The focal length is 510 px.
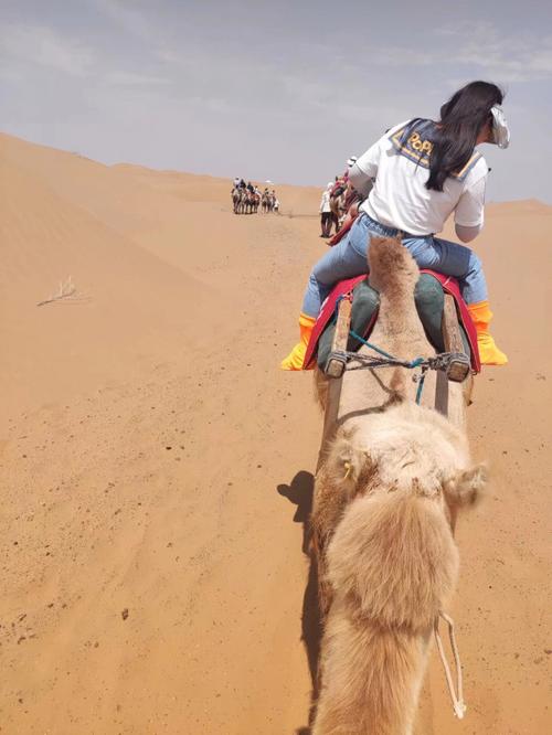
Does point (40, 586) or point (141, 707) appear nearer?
point (141, 707)

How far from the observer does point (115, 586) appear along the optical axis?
12.3 feet

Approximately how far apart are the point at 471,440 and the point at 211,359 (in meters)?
3.72

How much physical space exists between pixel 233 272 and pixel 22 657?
10228 millimetres

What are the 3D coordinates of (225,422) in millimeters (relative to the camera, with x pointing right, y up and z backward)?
(-587, -639, -5957)

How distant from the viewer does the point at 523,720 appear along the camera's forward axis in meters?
3.13

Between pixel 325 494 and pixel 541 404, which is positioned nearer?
pixel 325 494

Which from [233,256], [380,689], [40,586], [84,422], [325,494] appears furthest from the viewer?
[233,256]

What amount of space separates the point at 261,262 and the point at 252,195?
15.5 metres

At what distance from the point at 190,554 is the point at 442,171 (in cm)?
329

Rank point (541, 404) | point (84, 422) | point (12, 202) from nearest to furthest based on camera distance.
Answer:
point (84, 422) → point (541, 404) → point (12, 202)

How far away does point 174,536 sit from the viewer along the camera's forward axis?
4.24 meters

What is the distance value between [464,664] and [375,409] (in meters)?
2.17

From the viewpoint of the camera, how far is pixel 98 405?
5.93 metres

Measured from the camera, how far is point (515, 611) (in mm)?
3789

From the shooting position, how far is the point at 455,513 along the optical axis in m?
2.02

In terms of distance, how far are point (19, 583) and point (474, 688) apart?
10.5ft

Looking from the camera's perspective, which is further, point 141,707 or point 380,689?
point 141,707

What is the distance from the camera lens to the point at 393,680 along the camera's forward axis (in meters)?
1.52

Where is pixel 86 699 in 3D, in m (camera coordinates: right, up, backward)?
(-1.15, -2.01, -3.08)

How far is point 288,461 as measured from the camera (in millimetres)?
5379

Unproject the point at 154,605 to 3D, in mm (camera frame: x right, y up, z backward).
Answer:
(-875, -1706, -3652)

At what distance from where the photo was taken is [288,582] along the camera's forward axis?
3887 mm
